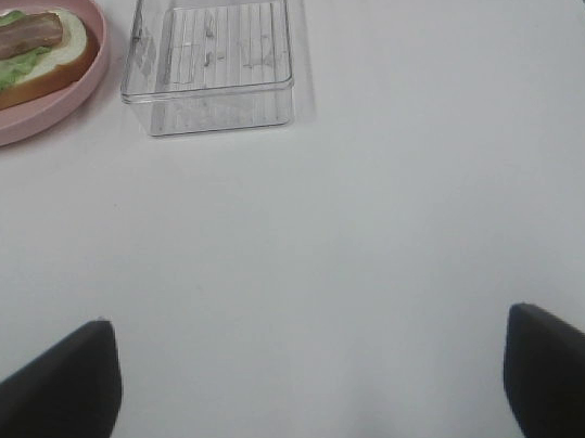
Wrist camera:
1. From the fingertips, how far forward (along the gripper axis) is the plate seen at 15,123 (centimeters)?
33.0
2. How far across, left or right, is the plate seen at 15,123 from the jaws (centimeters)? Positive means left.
22.0
